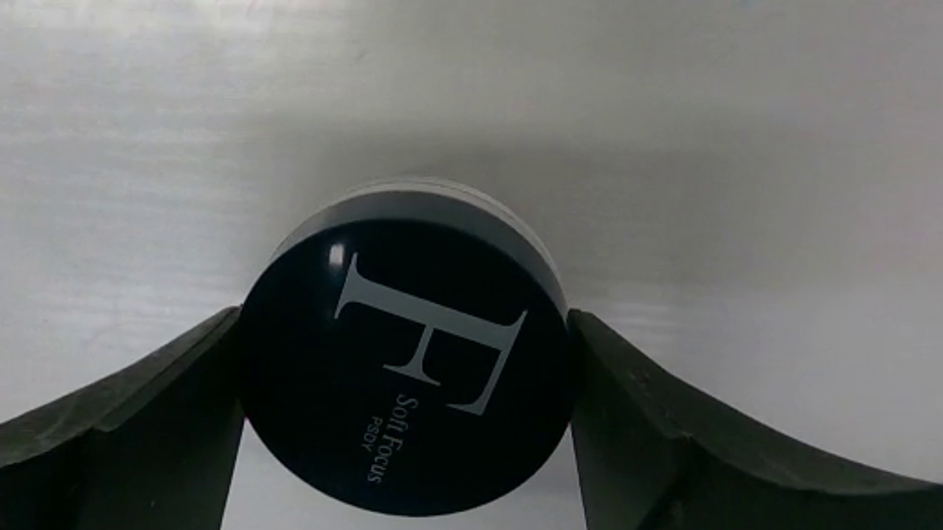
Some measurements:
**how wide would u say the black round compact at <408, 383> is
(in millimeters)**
approx. 61 millimeters

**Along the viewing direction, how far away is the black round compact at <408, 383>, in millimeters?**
approx. 131 millimeters

